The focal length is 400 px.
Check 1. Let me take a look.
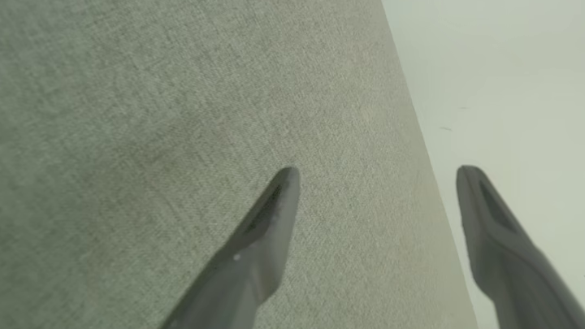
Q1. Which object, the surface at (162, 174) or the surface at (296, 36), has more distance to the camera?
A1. The surface at (296, 36)

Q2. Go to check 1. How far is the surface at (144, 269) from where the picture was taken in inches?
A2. 5.5 in

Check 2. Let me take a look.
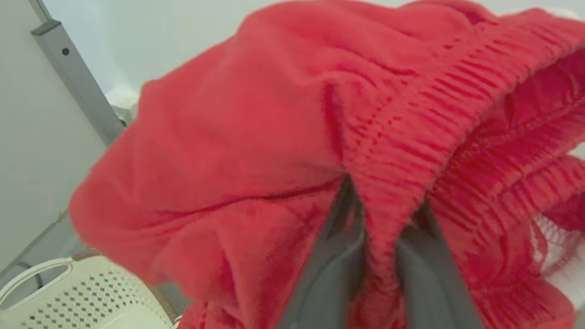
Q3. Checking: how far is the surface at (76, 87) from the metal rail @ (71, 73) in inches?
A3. 1.1 in

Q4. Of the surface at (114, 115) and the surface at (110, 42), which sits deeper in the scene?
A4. The surface at (114, 115)

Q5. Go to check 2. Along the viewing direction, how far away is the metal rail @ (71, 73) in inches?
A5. 33.0 in

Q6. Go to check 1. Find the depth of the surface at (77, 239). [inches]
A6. 4.9 in

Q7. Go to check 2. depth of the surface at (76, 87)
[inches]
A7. 33.7 in

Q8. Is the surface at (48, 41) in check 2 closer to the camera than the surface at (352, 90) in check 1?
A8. No

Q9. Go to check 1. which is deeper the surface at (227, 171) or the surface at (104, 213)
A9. The surface at (227, 171)

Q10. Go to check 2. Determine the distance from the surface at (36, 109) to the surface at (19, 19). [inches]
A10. 6.0 in

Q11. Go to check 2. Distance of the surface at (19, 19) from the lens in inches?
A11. 29.5 in

